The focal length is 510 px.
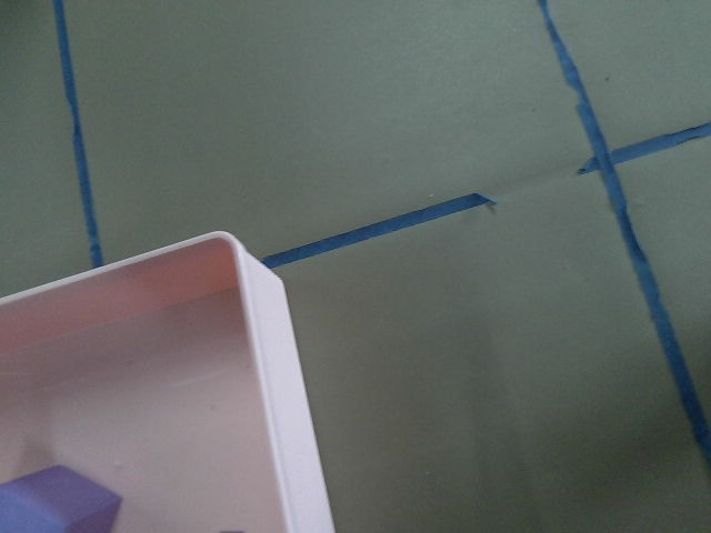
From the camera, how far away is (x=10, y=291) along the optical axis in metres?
0.436

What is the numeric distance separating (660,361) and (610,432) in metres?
0.057

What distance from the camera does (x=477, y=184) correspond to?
0.379 meters

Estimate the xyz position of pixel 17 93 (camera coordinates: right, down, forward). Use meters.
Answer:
(-0.311, -0.157, 0.468)

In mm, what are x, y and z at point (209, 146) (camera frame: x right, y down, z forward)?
(-122, -98, 424)

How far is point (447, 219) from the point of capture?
1.243 feet

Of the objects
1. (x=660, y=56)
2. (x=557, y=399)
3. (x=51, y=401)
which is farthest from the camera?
(x=51, y=401)

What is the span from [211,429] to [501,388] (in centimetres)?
21.3

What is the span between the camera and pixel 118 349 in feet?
1.333

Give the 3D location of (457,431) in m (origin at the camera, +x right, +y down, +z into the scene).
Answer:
(0.069, 0.115, 0.354)

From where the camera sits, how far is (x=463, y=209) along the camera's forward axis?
14.87 inches

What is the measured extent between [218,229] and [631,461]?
33.8 cm

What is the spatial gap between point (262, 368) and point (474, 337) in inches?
6.19

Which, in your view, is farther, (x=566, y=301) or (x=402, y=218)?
(x=402, y=218)

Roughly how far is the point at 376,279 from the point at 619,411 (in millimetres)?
186

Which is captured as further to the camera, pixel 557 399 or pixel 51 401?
pixel 51 401

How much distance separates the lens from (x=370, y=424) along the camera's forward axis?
365mm

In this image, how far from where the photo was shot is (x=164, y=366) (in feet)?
1.301

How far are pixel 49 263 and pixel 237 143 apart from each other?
0.623ft

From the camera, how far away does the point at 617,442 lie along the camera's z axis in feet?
1.101

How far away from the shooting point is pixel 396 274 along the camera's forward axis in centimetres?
37.9

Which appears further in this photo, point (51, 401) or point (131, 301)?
point (51, 401)

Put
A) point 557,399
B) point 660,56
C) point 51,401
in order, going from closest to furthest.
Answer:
point 557,399, point 660,56, point 51,401
